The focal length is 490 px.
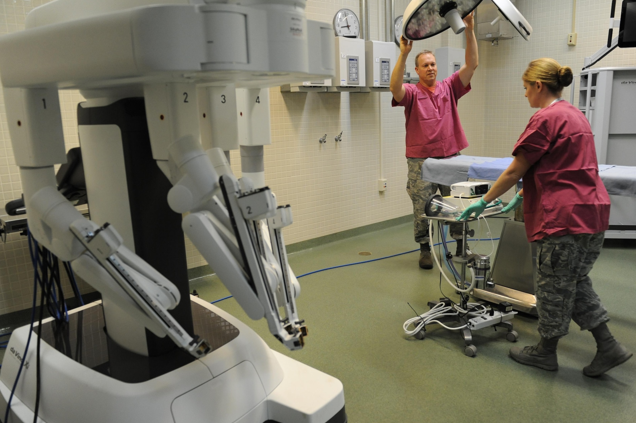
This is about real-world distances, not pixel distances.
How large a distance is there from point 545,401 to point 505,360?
1.28 ft

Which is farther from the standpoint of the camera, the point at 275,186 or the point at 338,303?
the point at 275,186

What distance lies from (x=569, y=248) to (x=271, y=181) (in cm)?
268

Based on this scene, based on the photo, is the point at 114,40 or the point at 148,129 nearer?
the point at 114,40

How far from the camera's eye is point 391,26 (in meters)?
5.00

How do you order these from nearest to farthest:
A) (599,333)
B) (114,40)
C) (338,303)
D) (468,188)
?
(114,40)
(599,333)
(468,188)
(338,303)

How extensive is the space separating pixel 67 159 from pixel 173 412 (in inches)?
41.3

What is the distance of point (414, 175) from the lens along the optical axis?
13.3ft

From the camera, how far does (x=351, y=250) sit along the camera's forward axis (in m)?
4.69

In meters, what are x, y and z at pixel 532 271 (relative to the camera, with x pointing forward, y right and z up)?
(3.17, 1.39, -0.39)

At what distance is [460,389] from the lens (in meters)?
2.31

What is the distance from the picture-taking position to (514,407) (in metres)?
2.15

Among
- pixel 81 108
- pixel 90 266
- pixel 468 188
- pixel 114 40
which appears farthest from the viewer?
pixel 468 188

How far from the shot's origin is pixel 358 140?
5079 mm

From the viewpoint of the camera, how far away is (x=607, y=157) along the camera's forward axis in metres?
4.67

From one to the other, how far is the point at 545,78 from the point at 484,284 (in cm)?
136

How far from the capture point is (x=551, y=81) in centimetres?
231

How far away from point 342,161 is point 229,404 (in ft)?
11.4

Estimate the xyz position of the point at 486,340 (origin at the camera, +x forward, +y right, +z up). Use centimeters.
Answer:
(279, 96, -74)

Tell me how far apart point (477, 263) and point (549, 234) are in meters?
0.65

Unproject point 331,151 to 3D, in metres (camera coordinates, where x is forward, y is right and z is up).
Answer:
(4.84, 0.13, 0.58)

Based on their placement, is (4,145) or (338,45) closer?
(4,145)

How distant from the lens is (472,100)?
248 inches
